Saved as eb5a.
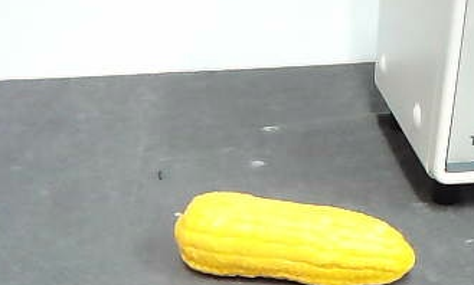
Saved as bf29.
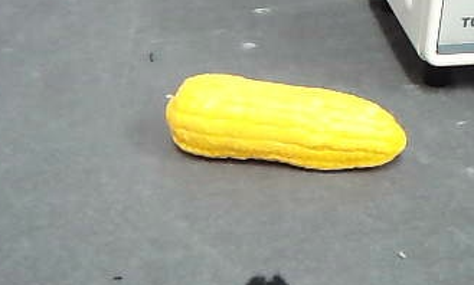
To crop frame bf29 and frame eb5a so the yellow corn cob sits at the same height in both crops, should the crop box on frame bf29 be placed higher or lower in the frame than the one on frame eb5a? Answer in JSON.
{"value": "higher"}
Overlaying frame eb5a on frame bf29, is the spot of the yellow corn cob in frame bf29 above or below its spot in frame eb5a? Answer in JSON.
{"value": "above"}
